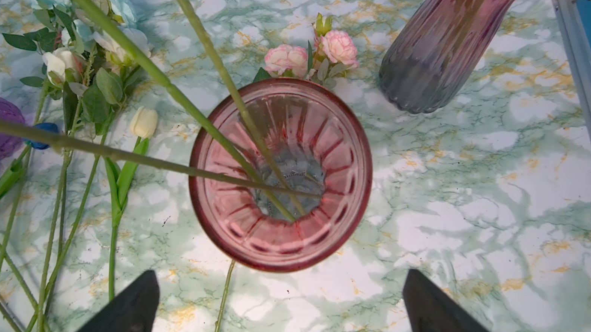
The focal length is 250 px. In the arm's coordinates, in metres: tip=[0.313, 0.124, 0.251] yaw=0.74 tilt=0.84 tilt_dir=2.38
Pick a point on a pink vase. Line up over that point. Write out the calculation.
Pink vase: at (250, 238)
Where the gripper would land: (280, 275)
Gap right in the picture ≈ -0.016 m
Gap up in the picture ≈ 0.016 m
Picture right, in the arm's axes = (cos(yaw), sin(yaw)) = (cos(0.74), sin(0.74)) = (0.738, 0.674)
Picture up, in the arm's axes = (-sin(yaw), cos(yaw)) = (-0.674, 0.738)
Move = gap right × picture right + gap up × picture up = -0.016 × (0.738, 0.674) + 0.016 × (-0.674, 0.738) = (-0.023, 0.001) m
Goal = tip + move = (0.313, 0.124) + (-0.023, 0.001) = (0.290, 0.125) m
Length of the move = √((-0.023)² + 0.001²) = 0.023 m
Already lined up (within 0.02 m)? 0.023 ≥ 0.02, so no
